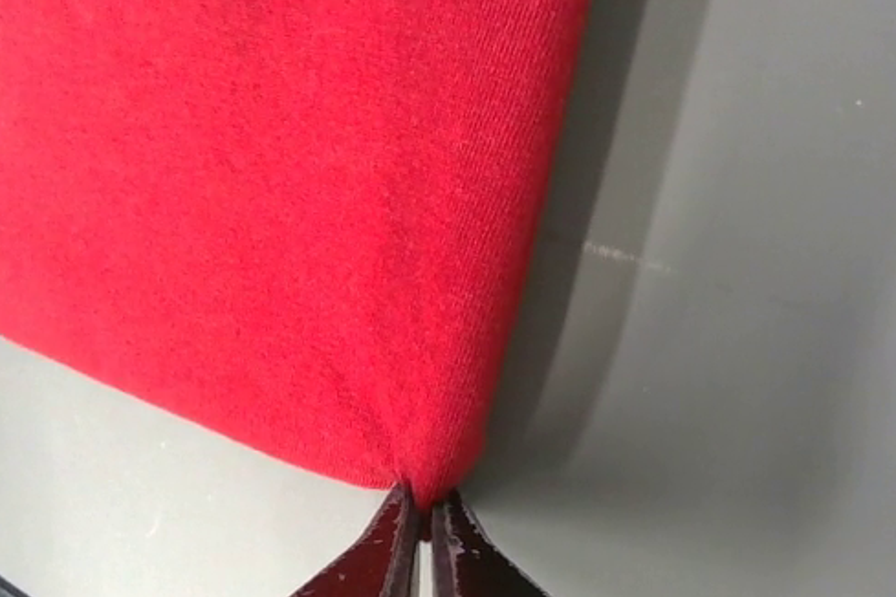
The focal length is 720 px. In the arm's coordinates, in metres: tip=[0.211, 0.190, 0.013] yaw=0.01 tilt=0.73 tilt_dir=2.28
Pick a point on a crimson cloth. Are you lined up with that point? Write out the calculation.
Crimson cloth: pixel (235, 182)
Spot straight below the gripper: (441, 483)
Error right in the image ≈ -0.038 m
Error up in the image ≈ 0.061 m
Image right, in the arm's axes = (cos(yaw), sin(yaw)) = (cos(0.01), sin(0.01)) = (1.000, 0.010)
Image up, in the arm's axes = (-sin(yaw), cos(yaw)) = (-0.010, 1.000)
Move = error right · image right + error up · image up = -0.038 · (1.000, 0.010) + 0.061 · (-0.010, 1.000) = (-0.039, 0.061) m
Target = tip + move = (0.211, 0.190) + (-0.039, 0.061) = (0.172, 0.251) m
Distance to move = √((-0.039)² + 0.061²) = 0.072 m
Lined up (within 0.02 m)? 0.072 ≥ 0.02, so no
